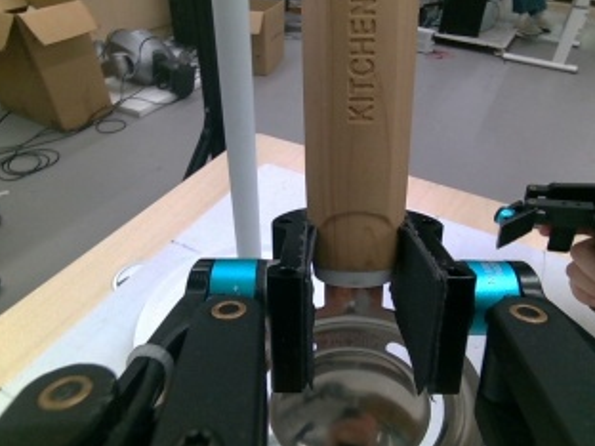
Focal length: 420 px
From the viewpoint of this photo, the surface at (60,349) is 36 centimetres away.
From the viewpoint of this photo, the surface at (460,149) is 188 centimetres away.
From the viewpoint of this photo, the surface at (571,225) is 32 centimetres away.
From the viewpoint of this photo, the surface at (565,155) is 186 centimetres away.
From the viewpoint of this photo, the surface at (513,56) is 288 centimetres away.
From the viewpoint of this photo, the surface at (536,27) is 319 centimetres away.
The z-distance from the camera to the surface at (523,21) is 321 centimetres.
